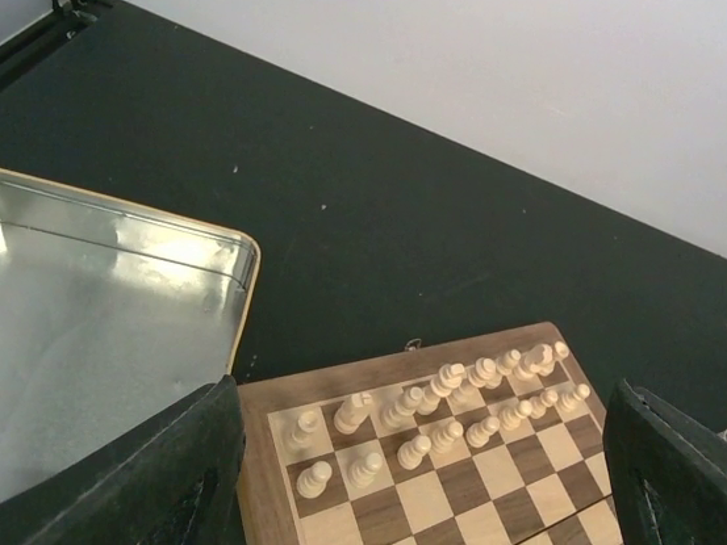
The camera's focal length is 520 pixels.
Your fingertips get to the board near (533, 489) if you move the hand 0.073 m to the right, 0.239 m down and 0.172 m forward.
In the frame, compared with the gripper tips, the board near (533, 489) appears lower.
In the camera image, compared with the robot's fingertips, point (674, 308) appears higher.
